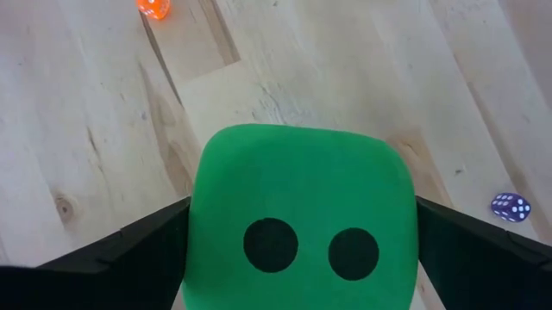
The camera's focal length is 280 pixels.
What's the straight-line gap from fingertip to the green die seen at 301,219, in metres? Leave out the unit.
0.015

